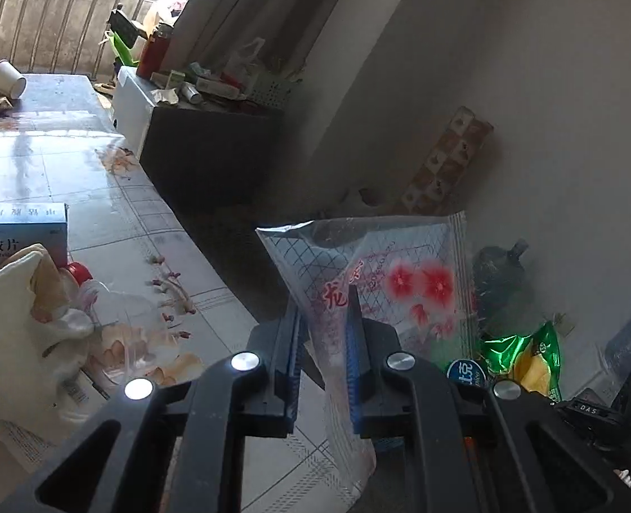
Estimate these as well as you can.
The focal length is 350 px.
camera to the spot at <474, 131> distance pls About 125.6 centimeters
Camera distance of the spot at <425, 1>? About 102.0 centimeters
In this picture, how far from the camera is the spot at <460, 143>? About 129.1 centimeters
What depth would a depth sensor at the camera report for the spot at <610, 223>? About 111.9 centimeters
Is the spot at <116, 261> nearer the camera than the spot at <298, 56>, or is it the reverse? The spot at <116, 261>
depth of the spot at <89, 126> About 50.1 centimeters
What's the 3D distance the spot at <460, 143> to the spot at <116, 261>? About 134.8 centimeters
